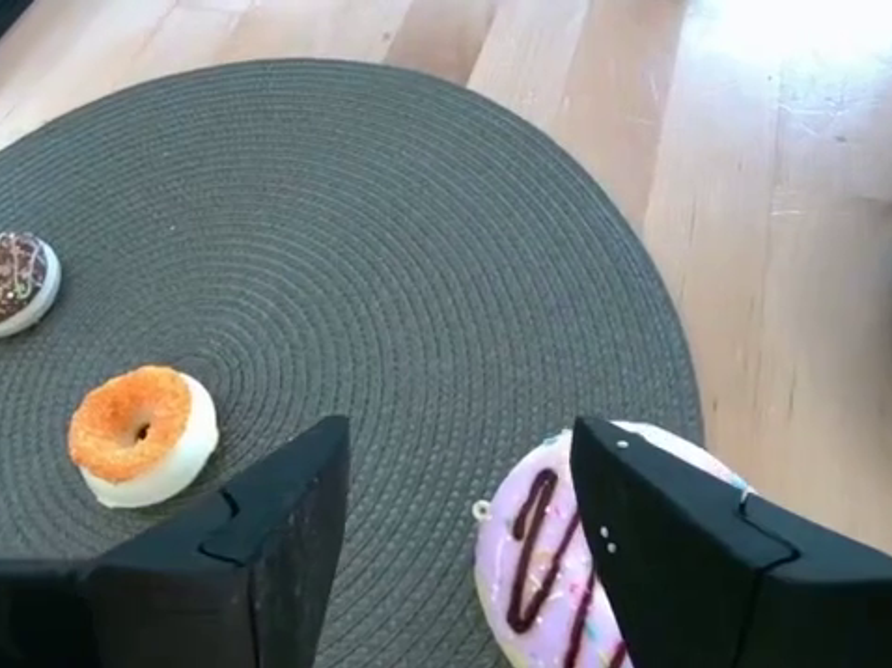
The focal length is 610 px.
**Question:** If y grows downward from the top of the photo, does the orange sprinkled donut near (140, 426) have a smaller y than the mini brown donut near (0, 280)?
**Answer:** No.

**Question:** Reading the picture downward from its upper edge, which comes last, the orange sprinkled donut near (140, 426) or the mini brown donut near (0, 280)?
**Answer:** The orange sprinkled donut.

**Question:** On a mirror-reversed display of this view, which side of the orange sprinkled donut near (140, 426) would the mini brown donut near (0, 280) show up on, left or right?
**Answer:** Right.

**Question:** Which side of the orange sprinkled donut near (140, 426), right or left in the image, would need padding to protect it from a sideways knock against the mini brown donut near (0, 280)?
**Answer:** Left.

